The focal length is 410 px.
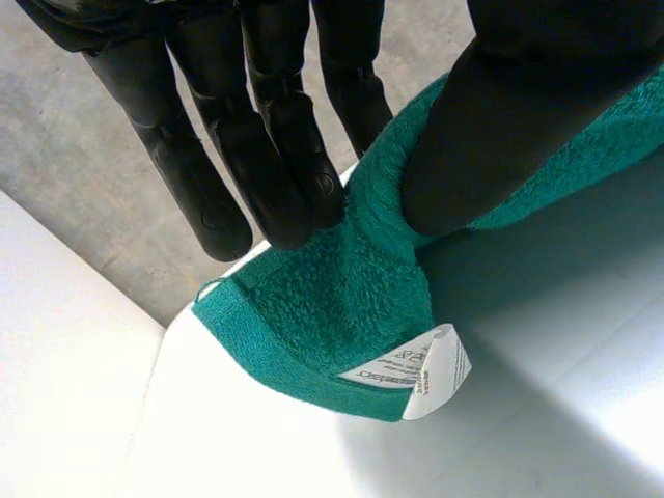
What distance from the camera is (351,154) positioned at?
686 mm

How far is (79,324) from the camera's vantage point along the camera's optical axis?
506 mm

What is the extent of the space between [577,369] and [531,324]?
3.7cm

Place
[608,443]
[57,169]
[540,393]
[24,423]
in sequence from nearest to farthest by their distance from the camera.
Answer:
[608,443] → [540,393] → [24,423] → [57,169]

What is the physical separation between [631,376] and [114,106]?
0.659 meters

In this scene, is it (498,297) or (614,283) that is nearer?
(614,283)

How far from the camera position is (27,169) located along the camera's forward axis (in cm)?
58.1

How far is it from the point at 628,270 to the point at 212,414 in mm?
325

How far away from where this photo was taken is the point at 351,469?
219 millimetres

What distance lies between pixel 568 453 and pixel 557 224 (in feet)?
0.476

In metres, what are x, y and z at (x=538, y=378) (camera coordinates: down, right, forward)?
(0.059, 0.097, 0.191)

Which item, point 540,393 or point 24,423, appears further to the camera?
point 24,423

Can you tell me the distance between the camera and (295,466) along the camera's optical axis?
0.810 ft

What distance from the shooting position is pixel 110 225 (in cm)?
63.1

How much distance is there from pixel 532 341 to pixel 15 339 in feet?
1.541

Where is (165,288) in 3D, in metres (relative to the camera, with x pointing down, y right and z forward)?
(0.061, -0.281, 0.681)

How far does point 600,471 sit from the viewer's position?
0.489 ft

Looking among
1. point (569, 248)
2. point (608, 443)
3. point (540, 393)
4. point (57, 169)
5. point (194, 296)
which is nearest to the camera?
point (608, 443)

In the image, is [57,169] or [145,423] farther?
[57,169]

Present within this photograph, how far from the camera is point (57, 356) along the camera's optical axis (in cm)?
43.7

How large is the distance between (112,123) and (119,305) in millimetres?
270

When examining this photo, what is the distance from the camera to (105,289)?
2.013ft

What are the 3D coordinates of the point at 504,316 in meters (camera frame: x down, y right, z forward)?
(0.037, 0.098, 0.231)
